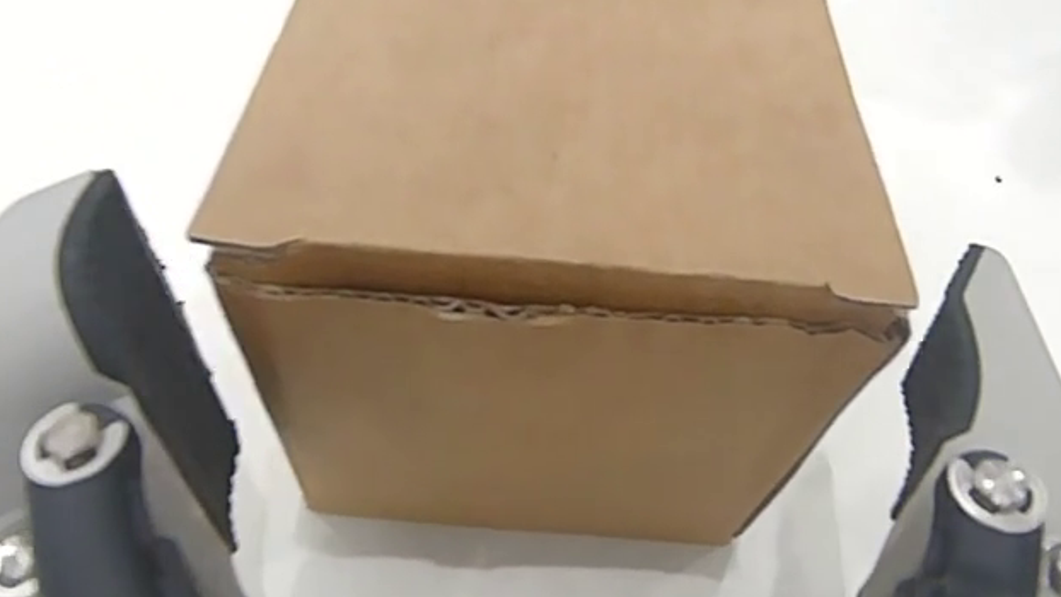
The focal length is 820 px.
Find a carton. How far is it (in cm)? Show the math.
Position in the image: (541, 227)
Edges: (209, 187), (907, 254)
Span in pixels = √((907 − 209)² + (254 − 187)²) = 701 px
Actual span ≈ 8.3 cm
Distance = focal length × actual span ÷ span in pixels = 820 × 8.3 ÷ 701 = 9.7 cm
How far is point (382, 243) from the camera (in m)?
0.09
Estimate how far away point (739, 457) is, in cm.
12.4
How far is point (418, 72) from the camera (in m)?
0.11
